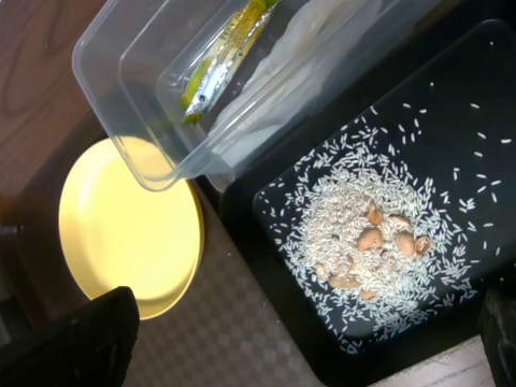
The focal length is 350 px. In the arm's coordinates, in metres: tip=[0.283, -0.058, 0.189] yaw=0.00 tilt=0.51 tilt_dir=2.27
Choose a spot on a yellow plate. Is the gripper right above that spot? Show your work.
Yellow plate: pixel (129, 227)
Spot straight below the gripper: (387, 226)
Offset right in the image ≈ -0.268 m
Offset up in the image ≈ -0.016 m
Image right, in the arm's axes = (cos(yaw), sin(yaw)) = (cos(0.00), sin(0.00)) = (1.000, 0.000)
Image up, in the arm's axes = (-sin(yaw), cos(yaw)) = (0.000, 1.000)
Move = offset right · image right + offset up · image up = -0.268 · (1.000, 0.000) + (-0.016) · (0.000, 1.000) = (-0.268, -0.016) m
Target = tip + move = (0.283, -0.058) + (-0.268, -0.016) = (0.015, -0.074) m
Distance to move = √((-0.268)² + (-0.016)²) = 0.268 m
Lined up (within 0.02 m)? 0.268 ≥ 0.02, so no
